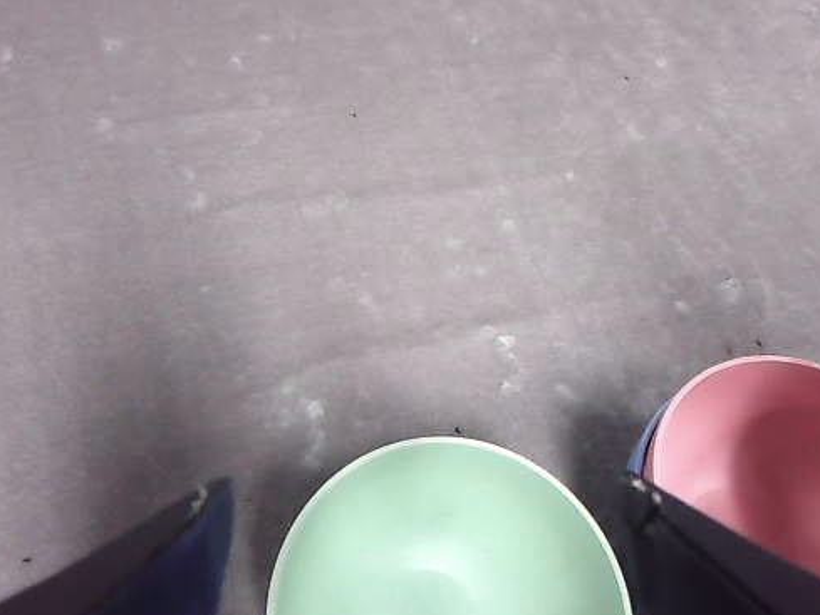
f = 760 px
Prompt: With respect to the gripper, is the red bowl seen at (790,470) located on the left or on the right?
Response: right

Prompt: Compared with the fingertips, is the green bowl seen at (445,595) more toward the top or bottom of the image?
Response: bottom

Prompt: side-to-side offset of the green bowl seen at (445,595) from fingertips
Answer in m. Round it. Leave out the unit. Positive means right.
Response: 0.01

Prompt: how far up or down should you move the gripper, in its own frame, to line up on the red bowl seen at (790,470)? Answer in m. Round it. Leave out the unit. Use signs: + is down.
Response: 0.13

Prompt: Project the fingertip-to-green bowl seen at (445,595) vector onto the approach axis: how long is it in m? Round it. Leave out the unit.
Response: 0.20

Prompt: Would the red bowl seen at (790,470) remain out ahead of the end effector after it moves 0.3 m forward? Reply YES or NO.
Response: NO

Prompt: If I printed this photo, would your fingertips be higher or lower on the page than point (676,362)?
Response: lower

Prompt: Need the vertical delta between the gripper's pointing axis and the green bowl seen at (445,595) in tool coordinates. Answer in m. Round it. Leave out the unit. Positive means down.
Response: 0.18

